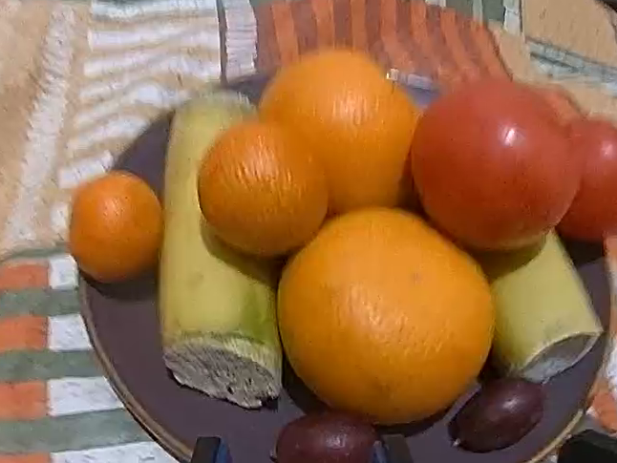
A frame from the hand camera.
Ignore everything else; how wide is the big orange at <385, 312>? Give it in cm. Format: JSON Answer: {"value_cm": 6}
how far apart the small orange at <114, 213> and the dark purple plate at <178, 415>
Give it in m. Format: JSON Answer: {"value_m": 0.06}
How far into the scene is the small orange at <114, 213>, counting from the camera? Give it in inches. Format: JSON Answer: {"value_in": 7}
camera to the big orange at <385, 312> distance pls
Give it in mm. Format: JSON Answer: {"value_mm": 150}
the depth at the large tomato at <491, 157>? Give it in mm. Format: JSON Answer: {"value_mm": 145}
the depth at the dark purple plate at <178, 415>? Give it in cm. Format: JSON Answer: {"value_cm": 17}
